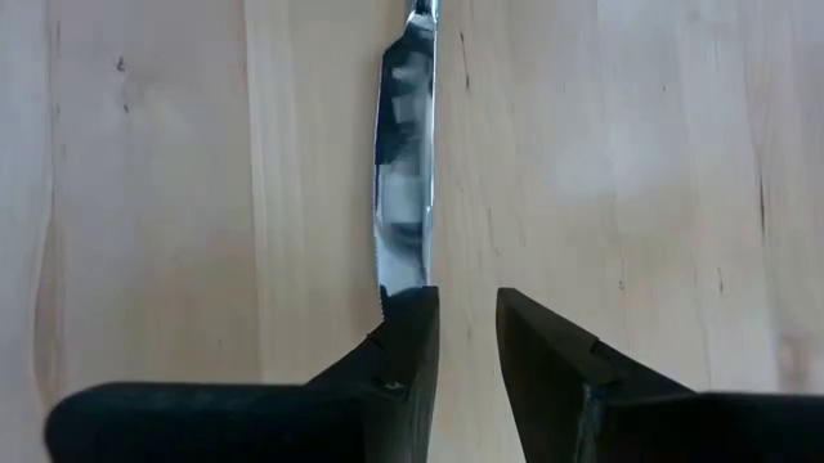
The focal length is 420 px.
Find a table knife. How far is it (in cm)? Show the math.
Location: (402, 167)
Edge pixels: (374, 147), (433, 148)
Apparent span = √((433 − 374)² + (148 − 147)²) = 59 px
Physical span ≈ 2.1 cm
Depth = focal length × physical span ÷ apparent span = 420 × 2.1 ÷ 59 = 14.9 cm
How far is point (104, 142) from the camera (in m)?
0.118
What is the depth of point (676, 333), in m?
0.191
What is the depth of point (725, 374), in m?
0.200
